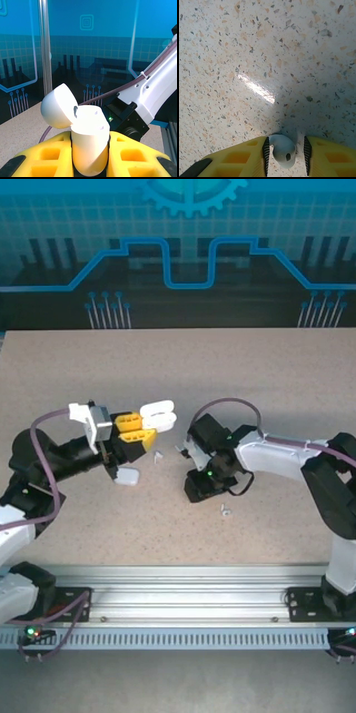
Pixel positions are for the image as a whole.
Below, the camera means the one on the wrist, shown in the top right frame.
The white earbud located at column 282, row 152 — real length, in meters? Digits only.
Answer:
0.023
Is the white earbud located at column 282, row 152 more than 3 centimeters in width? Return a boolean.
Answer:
false
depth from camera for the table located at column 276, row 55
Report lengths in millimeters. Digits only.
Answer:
84
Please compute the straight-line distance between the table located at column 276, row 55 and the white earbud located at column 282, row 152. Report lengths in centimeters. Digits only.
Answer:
5.8
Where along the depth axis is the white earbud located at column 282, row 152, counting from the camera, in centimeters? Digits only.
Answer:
8.7
